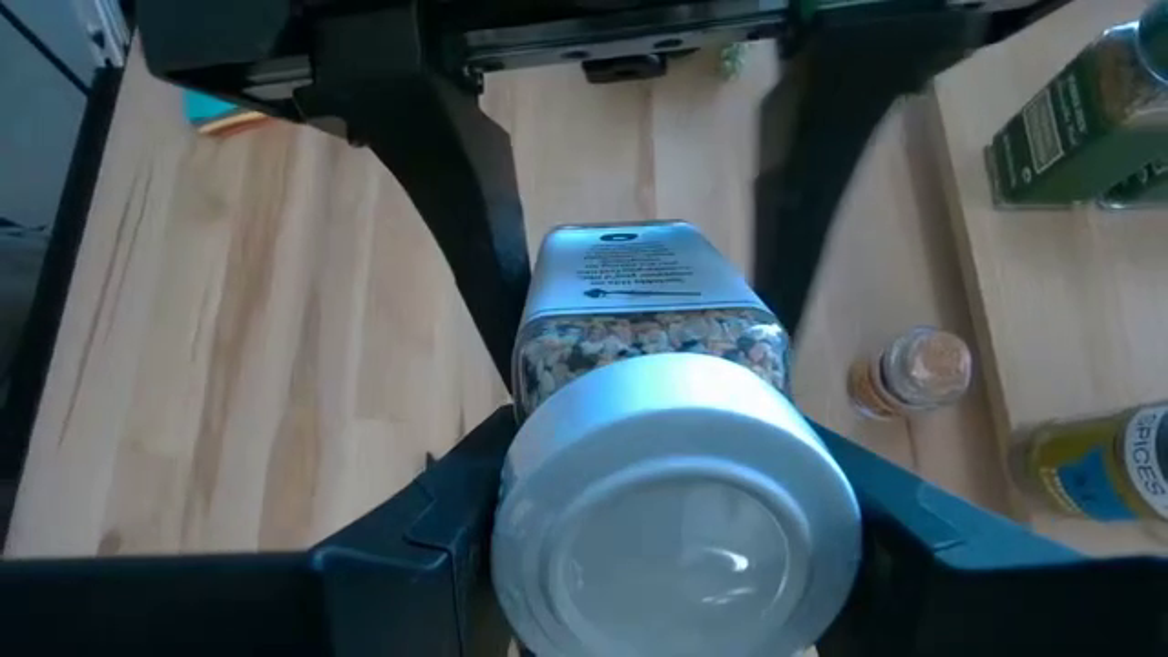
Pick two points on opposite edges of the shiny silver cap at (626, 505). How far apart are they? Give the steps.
Real size ≈ 4.0 cm
Opposite edges: (500, 505), (856, 505)
Apparent size = 856 - 500 = 356 px
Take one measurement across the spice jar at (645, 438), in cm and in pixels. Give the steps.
Real size ≈ 3.6 cm
Opposite edges: (514, 440), (818, 436)
Apparent size = √((818 - 514)² + (440 - 436)²) = 304 px
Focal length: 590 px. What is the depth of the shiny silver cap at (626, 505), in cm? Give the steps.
Distance = focal length × real size / apparent size = 590 × 4.0 / 356 = 6.6 cm
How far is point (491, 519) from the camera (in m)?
0.071
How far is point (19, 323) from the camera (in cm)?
35.1
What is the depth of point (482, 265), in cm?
12.4
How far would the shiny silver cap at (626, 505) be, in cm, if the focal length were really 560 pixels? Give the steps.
Distance = focal length × real size / apparent size = 560 × 4.0 / 356 = 6.3 cm
